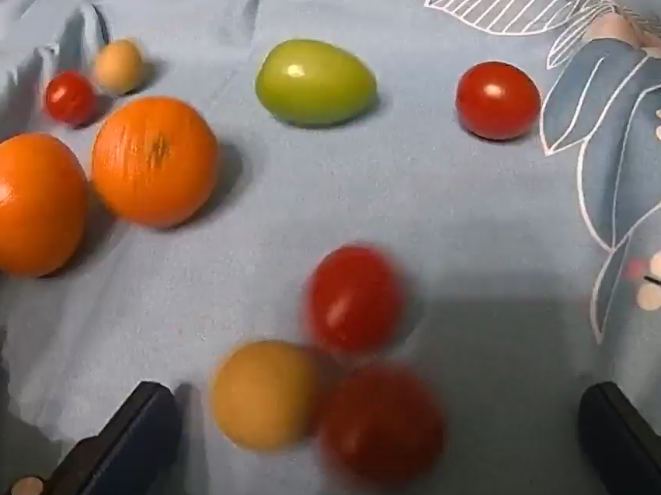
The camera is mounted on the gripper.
Query: Based on the photo, is the bright red tomato at column 356, row 287 narrow enough to grip with fingers that open to 1 centimetre?
Result: no
Query: To bring the red cherry tomato at column 499, row 102 to the orange fruit at column 29, row 192, should the robot move it toward the left or the right side of the image?
Result: left
Query: Taking the bright red tomato at column 356, row 287 as reference, does the orange fruit at column 29, row 192 lie to the right or left of it in the picture?
Result: left
Query: To get the red cherry tomato at column 499, row 102 onto the orange fruit at column 29, row 192, is the required image direction down or up?
Result: down
Query: To reach the bright red tomato at column 356, row 287 in this image, which way should the red cherry tomato at column 499, row 102 go vertically?
Result: down
